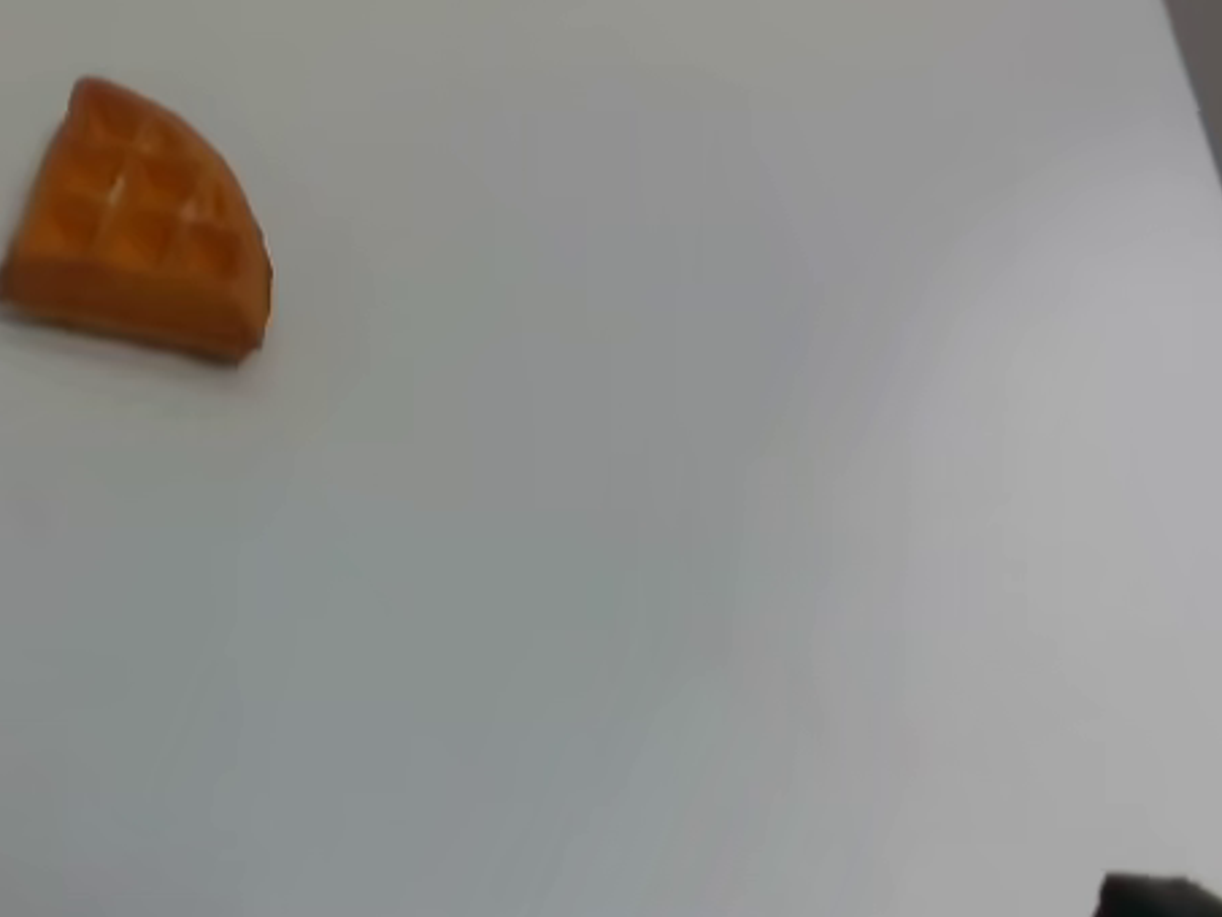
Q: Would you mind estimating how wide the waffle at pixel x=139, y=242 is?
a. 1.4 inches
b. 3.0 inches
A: b.
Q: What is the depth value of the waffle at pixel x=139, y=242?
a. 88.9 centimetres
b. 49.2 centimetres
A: b.
